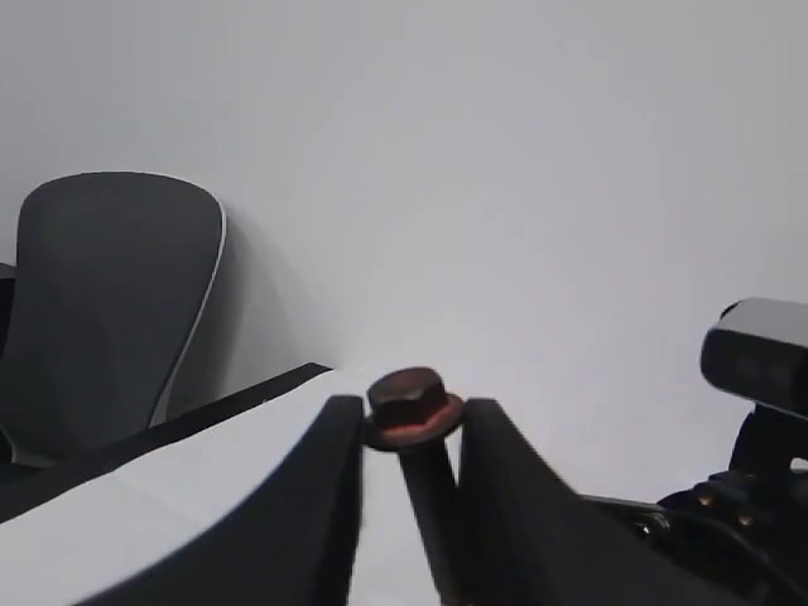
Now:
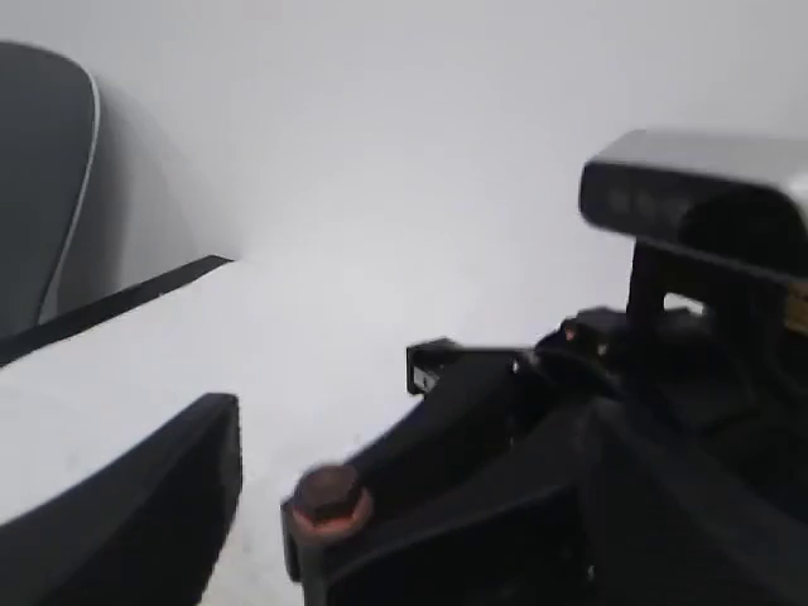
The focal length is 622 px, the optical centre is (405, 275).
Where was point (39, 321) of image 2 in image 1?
[150, 424]
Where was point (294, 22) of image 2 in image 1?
[400, 158]
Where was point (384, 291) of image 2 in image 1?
hidden
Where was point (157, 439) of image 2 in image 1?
on the gripper
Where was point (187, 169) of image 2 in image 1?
[295, 286]
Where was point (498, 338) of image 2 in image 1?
[593, 470]
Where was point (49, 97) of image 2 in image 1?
[184, 221]
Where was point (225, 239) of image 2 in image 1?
[324, 351]
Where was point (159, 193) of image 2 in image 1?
[268, 307]
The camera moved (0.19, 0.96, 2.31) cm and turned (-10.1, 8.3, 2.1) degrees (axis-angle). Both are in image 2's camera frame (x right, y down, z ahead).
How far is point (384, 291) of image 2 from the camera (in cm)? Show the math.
In image 1: hidden, so can't triangulate
Depth by eye ≈ 88.3 cm
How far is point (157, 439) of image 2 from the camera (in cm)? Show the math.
In image 1: it moves with the camera, so can't triangulate
Depth by eye ≈ 9.7 cm
